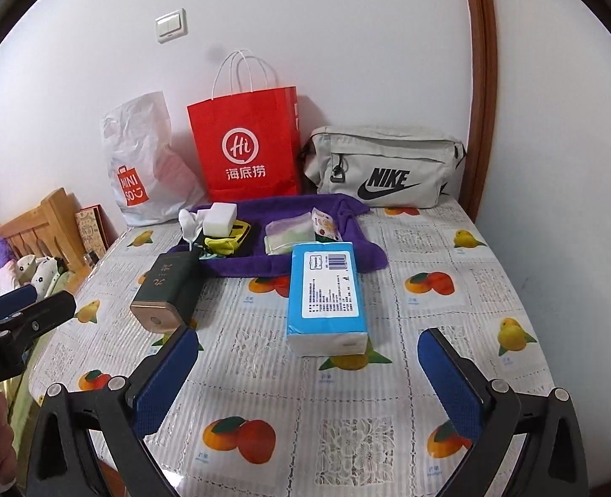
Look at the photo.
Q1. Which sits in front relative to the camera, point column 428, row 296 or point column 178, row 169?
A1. point column 428, row 296

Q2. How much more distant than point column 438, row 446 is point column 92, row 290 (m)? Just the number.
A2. 0.233

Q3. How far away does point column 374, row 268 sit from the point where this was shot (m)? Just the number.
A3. 0.417

